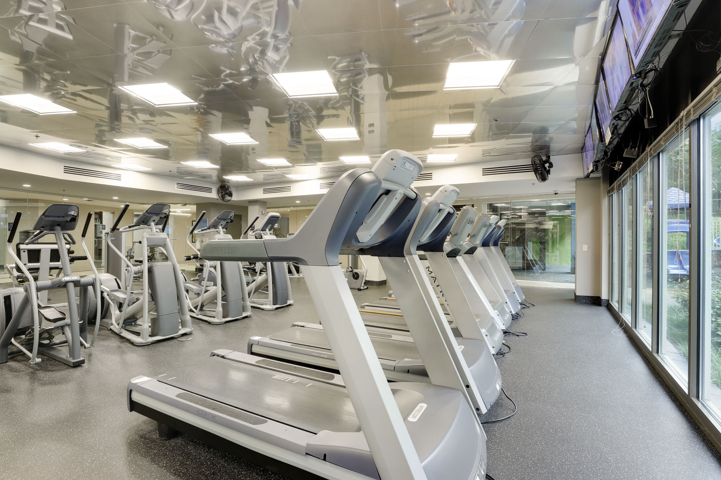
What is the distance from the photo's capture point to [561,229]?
9460mm

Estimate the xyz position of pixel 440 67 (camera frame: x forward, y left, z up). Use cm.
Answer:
(370, -80, 171)

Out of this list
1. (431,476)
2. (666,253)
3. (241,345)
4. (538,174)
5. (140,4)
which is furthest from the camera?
(538,174)

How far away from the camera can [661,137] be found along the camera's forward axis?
315 centimetres

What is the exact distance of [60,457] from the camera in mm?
2026

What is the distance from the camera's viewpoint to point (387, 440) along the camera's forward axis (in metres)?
1.28

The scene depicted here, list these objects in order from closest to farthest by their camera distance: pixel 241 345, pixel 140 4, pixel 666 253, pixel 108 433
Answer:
1. pixel 108 433
2. pixel 140 4
3. pixel 666 253
4. pixel 241 345

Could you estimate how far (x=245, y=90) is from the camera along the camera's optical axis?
4259 mm

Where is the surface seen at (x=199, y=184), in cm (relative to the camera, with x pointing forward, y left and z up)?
(1032, 447, 154)

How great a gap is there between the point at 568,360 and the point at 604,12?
3.04 m

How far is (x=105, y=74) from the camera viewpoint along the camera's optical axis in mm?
3835

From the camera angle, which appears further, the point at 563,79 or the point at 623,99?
the point at 563,79

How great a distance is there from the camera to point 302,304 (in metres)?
6.89

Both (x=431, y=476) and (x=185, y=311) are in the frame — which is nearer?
(x=431, y=476)

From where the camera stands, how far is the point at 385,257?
2068 millimetres

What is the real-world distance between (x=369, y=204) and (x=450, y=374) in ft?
3.68

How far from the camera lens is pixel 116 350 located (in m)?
3.93

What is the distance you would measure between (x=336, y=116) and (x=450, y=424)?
4.37m

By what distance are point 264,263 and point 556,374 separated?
5572mm

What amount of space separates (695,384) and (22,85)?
669 cm

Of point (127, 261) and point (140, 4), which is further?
point (127, 261)

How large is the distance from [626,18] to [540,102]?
231 cm

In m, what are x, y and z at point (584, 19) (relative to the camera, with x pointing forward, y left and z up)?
(2.90, -1.73, 1.71)
